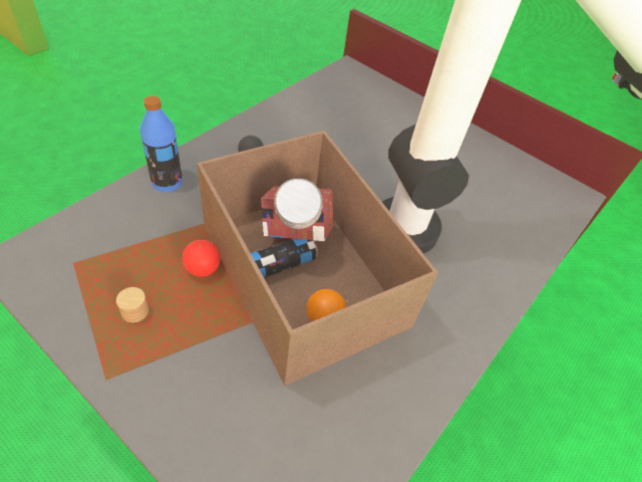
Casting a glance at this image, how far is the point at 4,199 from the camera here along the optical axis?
186.5 centimetres

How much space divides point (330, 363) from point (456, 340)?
242mm

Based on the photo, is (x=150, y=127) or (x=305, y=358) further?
(x=150, y=127)

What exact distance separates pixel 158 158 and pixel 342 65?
701 millimetres

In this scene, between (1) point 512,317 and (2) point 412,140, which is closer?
(2) point 412,140

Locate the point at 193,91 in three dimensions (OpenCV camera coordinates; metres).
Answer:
(-0.622, -0.724, 2.412)

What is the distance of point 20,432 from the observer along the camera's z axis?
4.436 ft

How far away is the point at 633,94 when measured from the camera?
841 millimetres

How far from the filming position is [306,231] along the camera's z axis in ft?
3.051

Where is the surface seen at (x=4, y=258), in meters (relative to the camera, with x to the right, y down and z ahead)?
(-0.586, 0.033, 0.919)

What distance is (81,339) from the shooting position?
2.733 ft

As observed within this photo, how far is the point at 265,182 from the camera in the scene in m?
1.000

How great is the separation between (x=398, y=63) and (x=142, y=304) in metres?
0.970

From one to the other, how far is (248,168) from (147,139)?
20.4cm

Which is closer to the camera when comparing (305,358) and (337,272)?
(305,358)

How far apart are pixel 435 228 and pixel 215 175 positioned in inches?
18.04

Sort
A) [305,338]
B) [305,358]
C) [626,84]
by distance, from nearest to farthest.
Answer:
[305,338], [305,358], [626,84]

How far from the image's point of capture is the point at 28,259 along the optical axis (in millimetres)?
923

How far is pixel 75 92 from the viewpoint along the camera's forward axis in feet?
7.593

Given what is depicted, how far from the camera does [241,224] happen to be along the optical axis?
102.4 centimetres

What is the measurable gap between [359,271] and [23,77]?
7.157 ft

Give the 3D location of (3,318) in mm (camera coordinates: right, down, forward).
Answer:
(-997, 244, 1558)

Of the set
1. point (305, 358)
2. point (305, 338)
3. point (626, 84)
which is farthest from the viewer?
point (626, 84)
